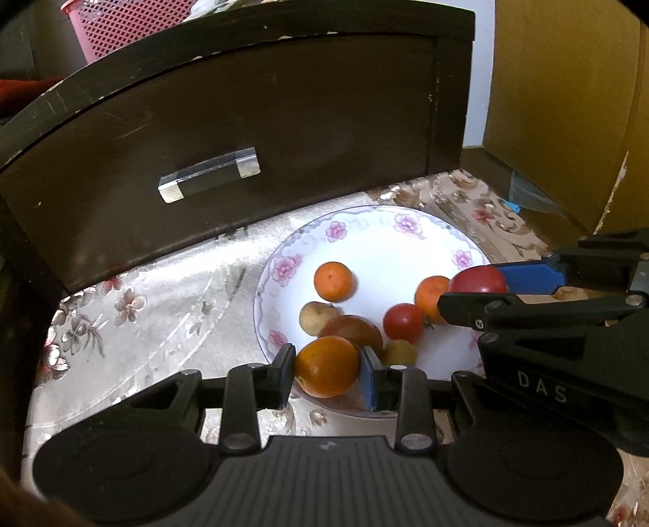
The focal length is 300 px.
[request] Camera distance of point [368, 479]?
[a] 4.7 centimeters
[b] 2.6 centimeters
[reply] a
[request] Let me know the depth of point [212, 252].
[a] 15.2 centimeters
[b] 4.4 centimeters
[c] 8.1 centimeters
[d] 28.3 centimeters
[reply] d
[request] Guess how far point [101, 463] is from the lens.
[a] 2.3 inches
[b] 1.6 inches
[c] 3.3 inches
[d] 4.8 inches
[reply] b
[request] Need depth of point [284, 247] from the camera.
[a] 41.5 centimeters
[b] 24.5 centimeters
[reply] b
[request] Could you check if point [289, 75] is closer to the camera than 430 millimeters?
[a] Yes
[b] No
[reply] a
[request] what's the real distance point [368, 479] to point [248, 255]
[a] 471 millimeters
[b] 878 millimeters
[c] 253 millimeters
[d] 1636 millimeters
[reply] c
